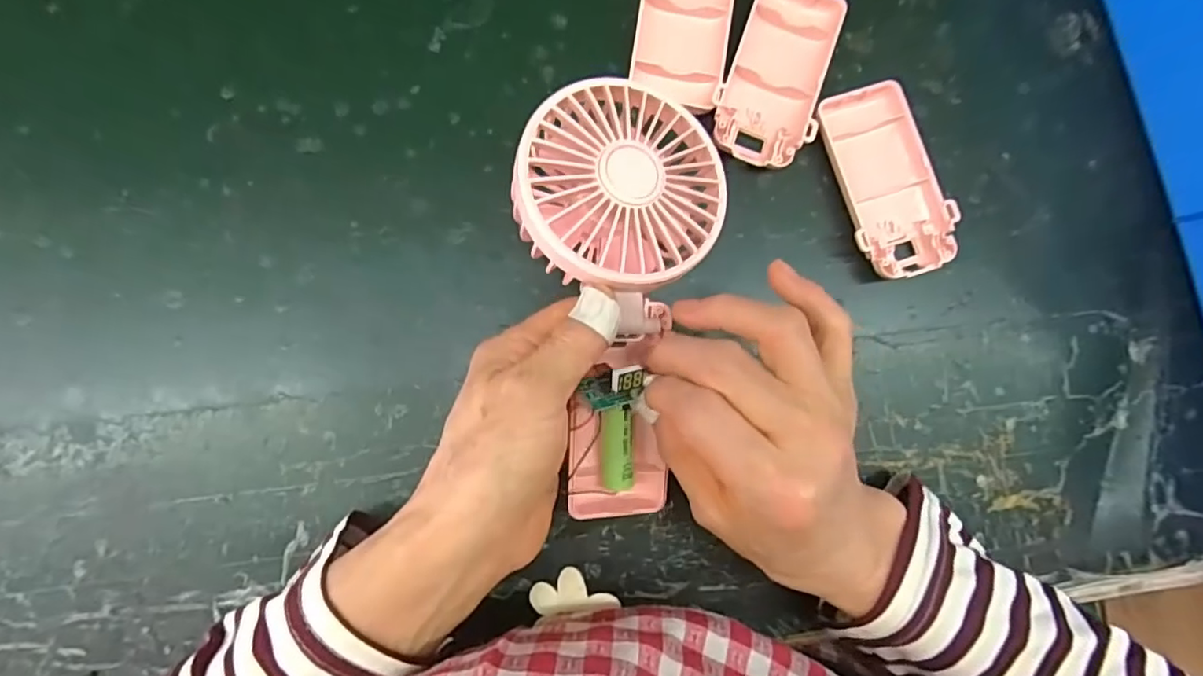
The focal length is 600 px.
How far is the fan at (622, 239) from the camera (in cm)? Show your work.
Endpoints: (610, 78), (610, 518)
Actual size ≈ 18.3 cm
Size in pixels = 518 - 78 = 440 px
Depth = focal length × actual size / size in pixels = 600 × 18.3 / 440 = 25.0 cm
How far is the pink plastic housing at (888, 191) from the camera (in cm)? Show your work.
Endpoints: (864, 86), (924, 273)
Actual size ≈ 9.8 cm
Size in pixels = √((924 - 864)² + (273 - 86)²) = 196 px
Depth = focal length × actual size / size in pixels = 600 × 9.8 / 196 = 30.0 cm
